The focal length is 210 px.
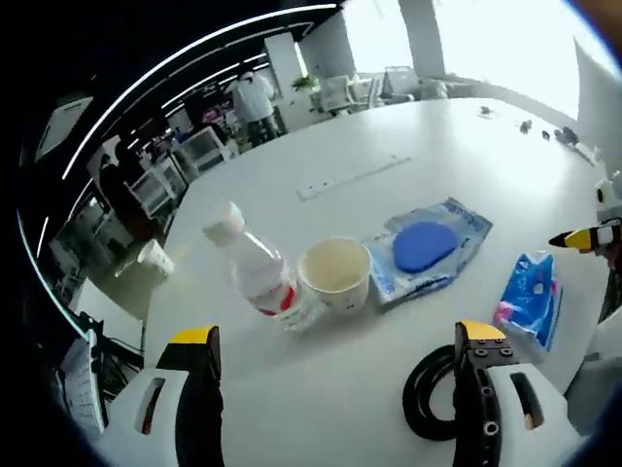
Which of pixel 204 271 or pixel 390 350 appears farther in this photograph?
pixel 204 271

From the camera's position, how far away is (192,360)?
0.063m

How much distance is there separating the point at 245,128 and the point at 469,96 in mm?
2802

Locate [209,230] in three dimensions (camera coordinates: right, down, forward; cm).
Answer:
(-8.6, -0.7, 12.8)

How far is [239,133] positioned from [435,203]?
2955mm

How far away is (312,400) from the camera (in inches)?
7.03

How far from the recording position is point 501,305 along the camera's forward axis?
18.3 centimetres

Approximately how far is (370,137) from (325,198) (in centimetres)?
35.2

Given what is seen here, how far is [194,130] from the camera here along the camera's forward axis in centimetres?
172.6

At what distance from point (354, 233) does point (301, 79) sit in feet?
11.470

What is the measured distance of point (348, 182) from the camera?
452mm

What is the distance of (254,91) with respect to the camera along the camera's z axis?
1919 millimetres

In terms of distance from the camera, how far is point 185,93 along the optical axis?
8.151ft

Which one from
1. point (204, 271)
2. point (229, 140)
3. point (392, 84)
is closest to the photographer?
point (204, 271)

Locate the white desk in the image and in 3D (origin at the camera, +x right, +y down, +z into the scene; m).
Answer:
(322, 209), at (-0.017, -0.059, 0.403)

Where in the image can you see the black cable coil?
[428, 394]

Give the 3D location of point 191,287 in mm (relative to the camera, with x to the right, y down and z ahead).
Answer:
(-280, 95, 338)

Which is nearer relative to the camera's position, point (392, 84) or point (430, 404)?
point (430, 404)

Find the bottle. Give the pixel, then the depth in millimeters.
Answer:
(258,275), 160 millimeters

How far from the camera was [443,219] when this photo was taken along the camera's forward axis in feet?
0.989
